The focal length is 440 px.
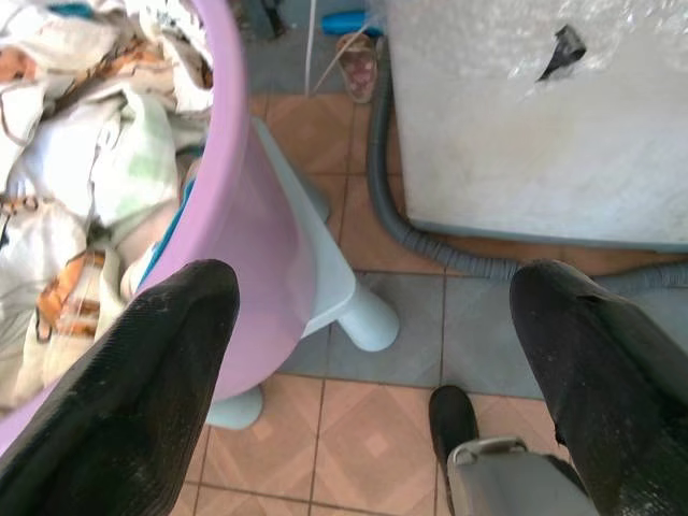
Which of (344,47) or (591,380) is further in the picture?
(344,47)

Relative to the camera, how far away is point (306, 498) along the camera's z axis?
2.309 feet

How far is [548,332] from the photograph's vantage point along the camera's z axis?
0.08 meters

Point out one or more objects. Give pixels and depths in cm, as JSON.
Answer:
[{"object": "grey drain hose", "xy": [429, 242], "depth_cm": 76.0}]

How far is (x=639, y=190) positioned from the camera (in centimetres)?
49.3

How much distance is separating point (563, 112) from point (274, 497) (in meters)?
0.69

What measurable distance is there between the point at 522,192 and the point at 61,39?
0.48 metres

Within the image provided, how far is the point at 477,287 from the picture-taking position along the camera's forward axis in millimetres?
747

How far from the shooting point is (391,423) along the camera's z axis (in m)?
0.71

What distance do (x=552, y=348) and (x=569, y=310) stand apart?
0.42 inches

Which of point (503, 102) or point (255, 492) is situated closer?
point (503, 102)

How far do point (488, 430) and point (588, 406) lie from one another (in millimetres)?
687

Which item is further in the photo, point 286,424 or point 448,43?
point 286,424

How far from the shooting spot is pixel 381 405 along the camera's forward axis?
72.1 cm

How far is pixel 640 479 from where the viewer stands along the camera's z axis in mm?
60

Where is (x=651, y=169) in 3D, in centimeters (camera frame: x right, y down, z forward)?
(31.6, -9.2, 44.9)

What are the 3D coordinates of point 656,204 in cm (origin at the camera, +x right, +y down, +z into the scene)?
(37.4, -6.4, 52.4)

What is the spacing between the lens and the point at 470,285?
751mm
